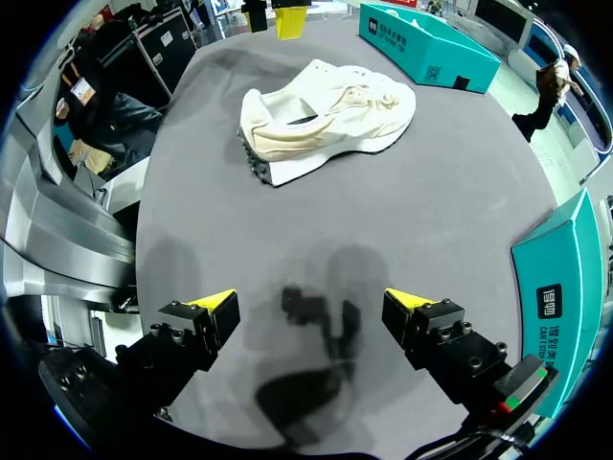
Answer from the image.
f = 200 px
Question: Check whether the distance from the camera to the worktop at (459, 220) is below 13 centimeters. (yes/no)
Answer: no

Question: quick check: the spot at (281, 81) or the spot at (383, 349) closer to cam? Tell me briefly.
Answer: That's the spot at (383, 349).

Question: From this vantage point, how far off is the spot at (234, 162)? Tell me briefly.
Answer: It's 29 centimeters away.

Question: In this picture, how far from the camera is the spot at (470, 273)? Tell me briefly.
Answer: 21 centimeters, roughly.

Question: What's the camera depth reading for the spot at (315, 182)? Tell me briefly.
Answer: Roughly 27 centimeters from the viewpoint.

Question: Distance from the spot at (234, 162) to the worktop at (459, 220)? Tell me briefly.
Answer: About 35 centimeters.

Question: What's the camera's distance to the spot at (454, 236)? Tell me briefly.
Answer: About 23 centimeters from the camera.

